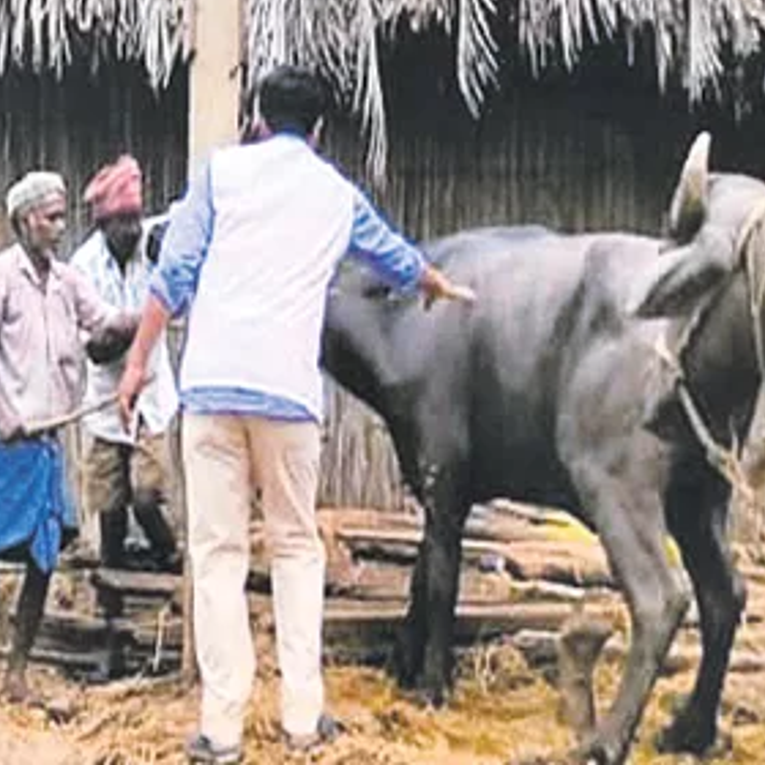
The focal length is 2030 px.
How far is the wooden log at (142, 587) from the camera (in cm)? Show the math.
Edge pixels: (91, 581), (181, 588)
Actual size ≈ 31.5 cm
Apparent size = √((181 - 91)² + (588 - 581)²) = 90 px
Distance from the camera = focal length · actual size / apparent size = 2030 · 31.5 / 90 = 710.5 cm
